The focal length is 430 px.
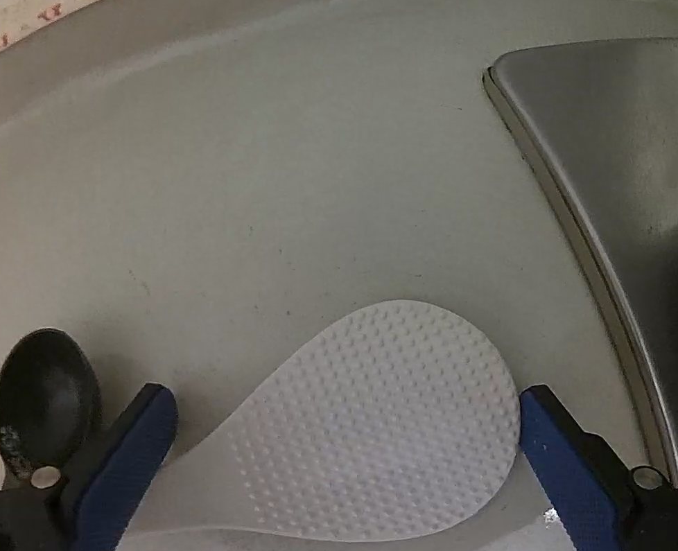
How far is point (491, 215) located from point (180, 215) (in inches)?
4.18

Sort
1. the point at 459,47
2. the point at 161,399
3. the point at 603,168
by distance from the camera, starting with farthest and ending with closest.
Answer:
the point at 459,47 → the point at 603,168 → the point at 161,399

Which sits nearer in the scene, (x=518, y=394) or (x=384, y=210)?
(x=518, y=394)

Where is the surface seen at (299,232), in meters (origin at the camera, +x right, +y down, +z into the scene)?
(-0.013, -0.014, 0.136)

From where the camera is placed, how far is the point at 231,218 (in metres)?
0.138

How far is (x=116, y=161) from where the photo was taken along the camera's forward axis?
14.7cm

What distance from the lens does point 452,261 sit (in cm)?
13.2

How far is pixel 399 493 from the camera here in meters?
0.106

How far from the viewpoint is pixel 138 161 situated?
5.75 inches

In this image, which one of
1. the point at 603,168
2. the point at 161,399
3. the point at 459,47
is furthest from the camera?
the point at 459,47

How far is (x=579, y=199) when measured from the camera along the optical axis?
12.8cm

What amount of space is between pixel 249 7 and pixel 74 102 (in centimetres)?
9.1

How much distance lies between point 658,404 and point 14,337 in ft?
0.748

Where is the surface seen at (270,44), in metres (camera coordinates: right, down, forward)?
(-0.029, -0.099, 0.163)

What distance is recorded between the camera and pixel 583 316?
126mm

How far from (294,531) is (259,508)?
0.012 m

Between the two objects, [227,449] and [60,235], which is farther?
[60,235]

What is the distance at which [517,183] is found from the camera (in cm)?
14.1

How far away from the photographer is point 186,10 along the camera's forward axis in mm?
149

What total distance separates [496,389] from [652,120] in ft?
0.450

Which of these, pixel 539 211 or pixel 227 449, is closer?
pixel 227 449

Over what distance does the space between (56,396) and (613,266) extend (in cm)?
18.0

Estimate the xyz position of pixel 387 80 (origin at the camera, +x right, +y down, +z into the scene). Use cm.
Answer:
(1.9, -7.7, 15.6)
